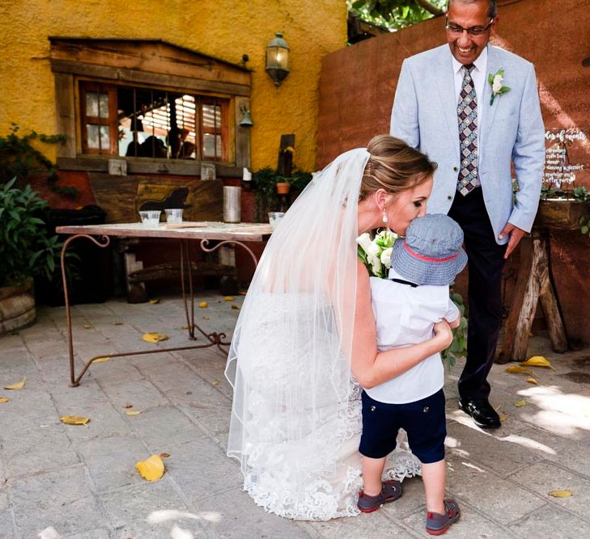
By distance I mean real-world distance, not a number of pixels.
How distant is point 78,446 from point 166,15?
17.0 ft

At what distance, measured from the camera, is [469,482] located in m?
2.03

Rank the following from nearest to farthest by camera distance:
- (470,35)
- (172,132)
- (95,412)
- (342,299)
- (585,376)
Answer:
1. (342,299)
2. (470,35)
3. (95,412)
4. (585,376)
5. (172,132)

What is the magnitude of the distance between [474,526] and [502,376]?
1.81m

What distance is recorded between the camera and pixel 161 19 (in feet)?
19.0

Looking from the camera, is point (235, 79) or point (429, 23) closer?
point (429, 23)

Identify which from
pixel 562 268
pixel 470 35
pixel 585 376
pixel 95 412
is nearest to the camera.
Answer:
pixel 470 35

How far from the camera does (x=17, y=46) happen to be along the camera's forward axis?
17.0 ft

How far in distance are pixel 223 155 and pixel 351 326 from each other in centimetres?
529

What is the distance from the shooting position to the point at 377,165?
5.73ft

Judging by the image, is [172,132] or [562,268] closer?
[562,268]

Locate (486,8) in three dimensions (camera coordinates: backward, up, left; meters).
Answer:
(-2.21, 1.16, -0.85)

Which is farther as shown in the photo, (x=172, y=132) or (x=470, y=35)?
(x=172, y=132)

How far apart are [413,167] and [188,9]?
5.29 meters

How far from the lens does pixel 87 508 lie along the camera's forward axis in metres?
1.83

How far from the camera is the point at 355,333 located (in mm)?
1674

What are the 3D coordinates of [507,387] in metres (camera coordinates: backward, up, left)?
(-3.15, -0.75, -1.34)

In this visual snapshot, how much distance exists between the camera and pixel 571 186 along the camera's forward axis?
4043mm

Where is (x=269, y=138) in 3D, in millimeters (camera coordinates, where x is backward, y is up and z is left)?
(-6652, 1749, 345)

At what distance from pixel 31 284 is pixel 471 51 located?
423cm

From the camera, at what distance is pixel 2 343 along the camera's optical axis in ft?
13.0

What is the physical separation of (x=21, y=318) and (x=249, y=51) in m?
4.19

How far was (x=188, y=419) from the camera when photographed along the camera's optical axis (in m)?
2.64
